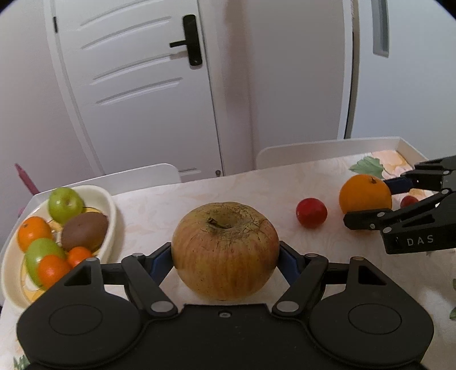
Operator: Is the large brownish-red apple wider than 30 millimeters in width?
Robot: Yes.
Operator: In the wrist camera image, does the large brownish-red apple need to be moved right or left to be at the cream oval bowl at (110, 205)?
Robot: left
Operator: Judging by depth from the camera, is the cream oval bowl at (110, 205) closer or farther than the large brownish-red apple?
Robot: farther
